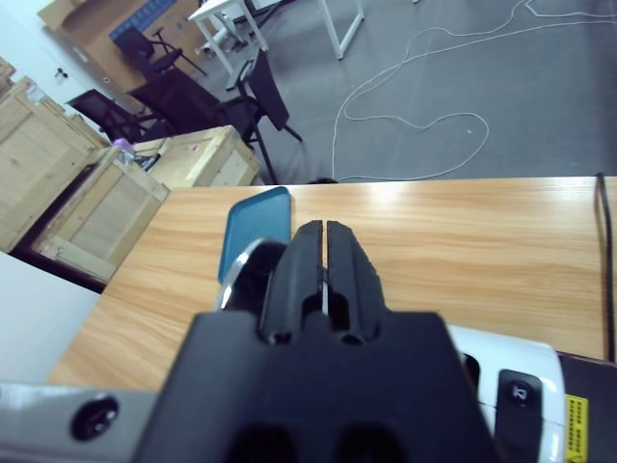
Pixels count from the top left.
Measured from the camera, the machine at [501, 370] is 157 mm away.
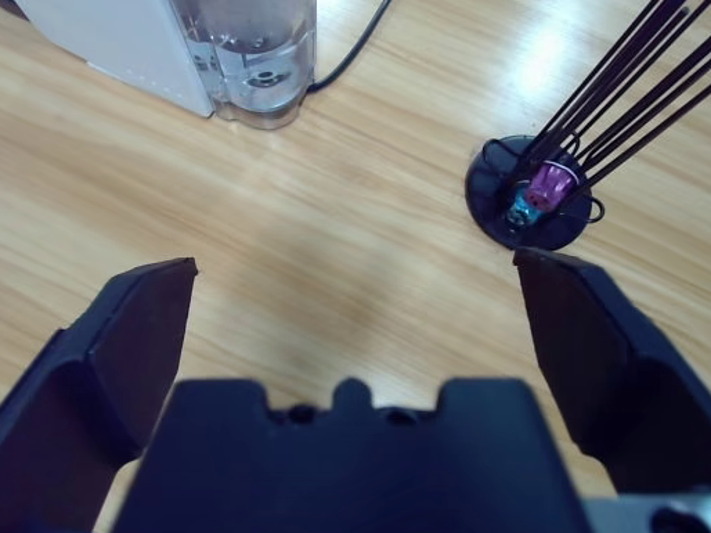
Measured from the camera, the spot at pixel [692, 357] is 343 mm away.
